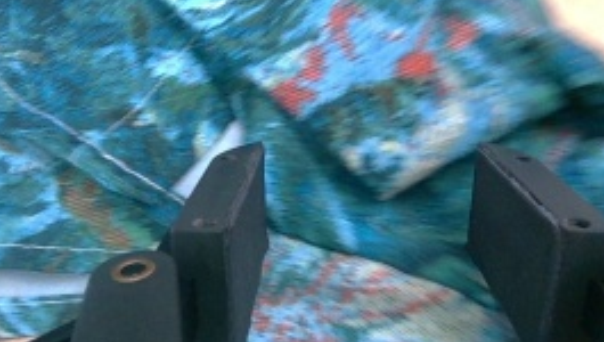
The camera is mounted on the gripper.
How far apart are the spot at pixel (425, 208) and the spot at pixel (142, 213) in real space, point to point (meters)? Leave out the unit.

0.059

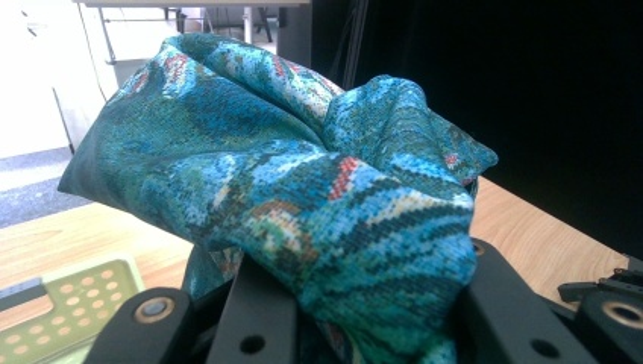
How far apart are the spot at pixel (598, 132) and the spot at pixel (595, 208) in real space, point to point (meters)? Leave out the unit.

0.225

